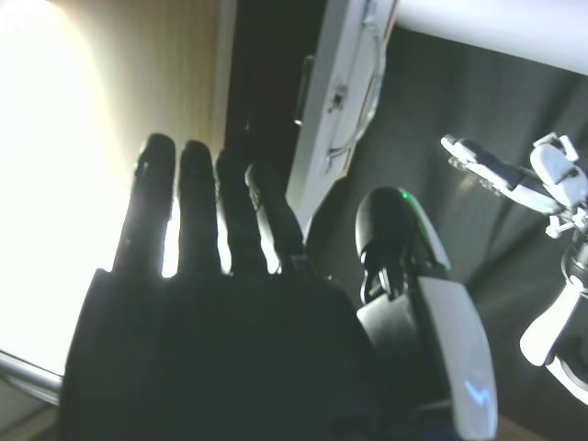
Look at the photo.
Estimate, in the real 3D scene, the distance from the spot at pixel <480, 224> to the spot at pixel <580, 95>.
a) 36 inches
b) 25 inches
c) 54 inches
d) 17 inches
d)
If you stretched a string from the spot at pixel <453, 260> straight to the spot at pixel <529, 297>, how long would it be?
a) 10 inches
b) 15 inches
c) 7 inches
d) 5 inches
a)
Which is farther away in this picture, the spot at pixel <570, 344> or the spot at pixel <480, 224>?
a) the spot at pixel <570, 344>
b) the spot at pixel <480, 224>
b)
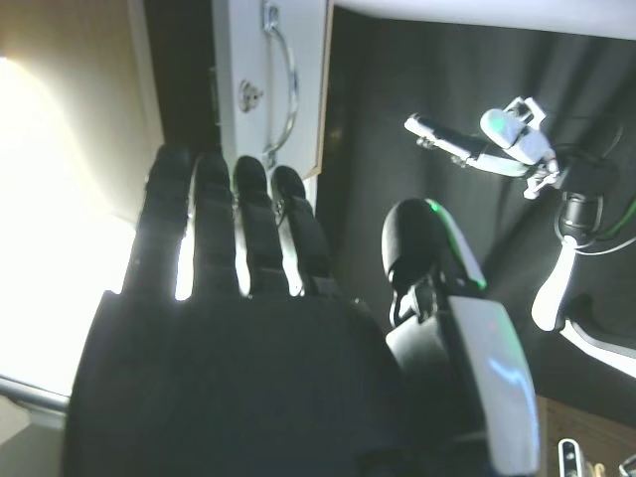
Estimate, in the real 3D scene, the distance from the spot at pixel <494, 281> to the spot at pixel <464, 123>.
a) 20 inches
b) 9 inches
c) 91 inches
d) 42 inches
a)
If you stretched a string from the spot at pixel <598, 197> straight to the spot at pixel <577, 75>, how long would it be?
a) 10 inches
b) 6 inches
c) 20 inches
c)
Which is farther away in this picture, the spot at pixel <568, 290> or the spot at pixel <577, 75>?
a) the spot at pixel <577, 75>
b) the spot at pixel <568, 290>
a)
